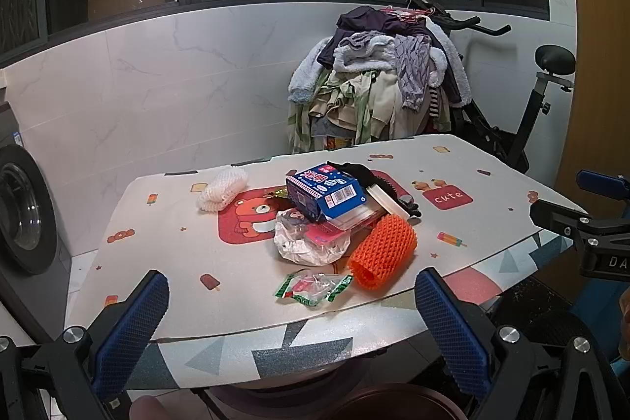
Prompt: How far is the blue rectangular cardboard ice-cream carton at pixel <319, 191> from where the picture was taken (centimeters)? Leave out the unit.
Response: 43.7

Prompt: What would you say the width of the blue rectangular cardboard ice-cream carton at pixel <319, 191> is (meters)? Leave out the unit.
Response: 0.103

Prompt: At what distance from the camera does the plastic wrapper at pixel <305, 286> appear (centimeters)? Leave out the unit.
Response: 38.8

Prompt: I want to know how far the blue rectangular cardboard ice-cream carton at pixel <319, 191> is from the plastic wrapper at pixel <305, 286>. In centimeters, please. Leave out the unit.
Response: 13.7

